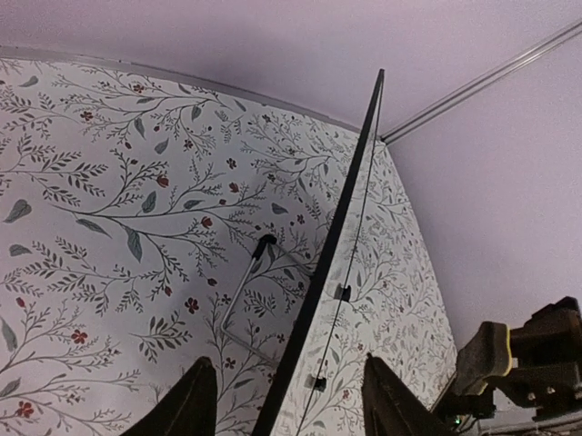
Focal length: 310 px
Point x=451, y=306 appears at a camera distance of 0.80 m.
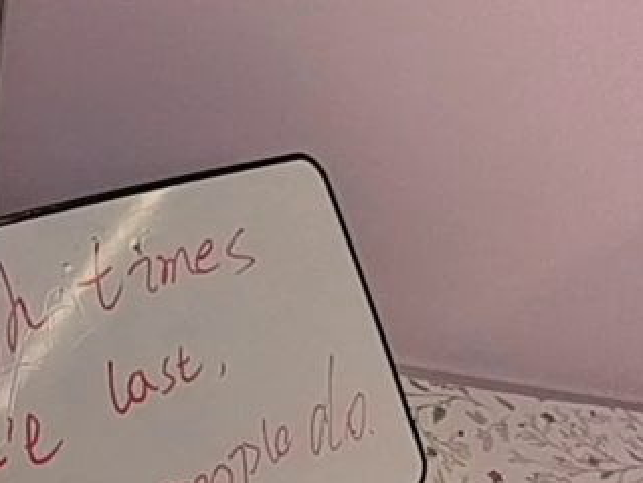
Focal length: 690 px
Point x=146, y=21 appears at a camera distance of 0.57 m.
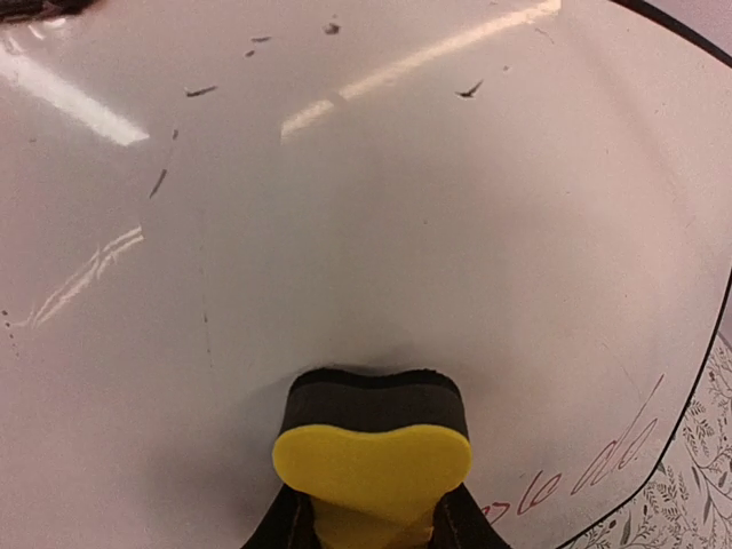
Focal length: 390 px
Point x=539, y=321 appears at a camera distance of 0.10 m.
